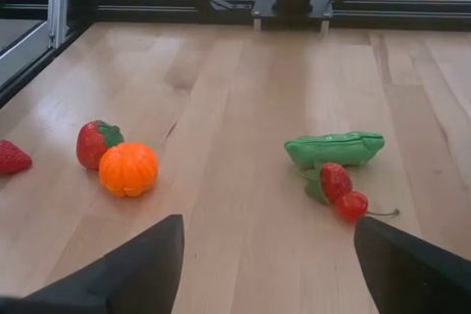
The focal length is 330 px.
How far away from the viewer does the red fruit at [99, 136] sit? 311 millimeters.
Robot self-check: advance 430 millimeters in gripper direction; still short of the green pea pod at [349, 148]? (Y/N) N.
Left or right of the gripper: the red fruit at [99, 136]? Left.
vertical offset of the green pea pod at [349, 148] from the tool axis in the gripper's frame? 22 millimeters down.
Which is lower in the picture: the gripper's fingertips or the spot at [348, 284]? The spot at [348, 284].
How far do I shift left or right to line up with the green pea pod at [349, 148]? 95 millimeters right.
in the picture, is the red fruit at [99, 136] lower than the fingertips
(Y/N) N.
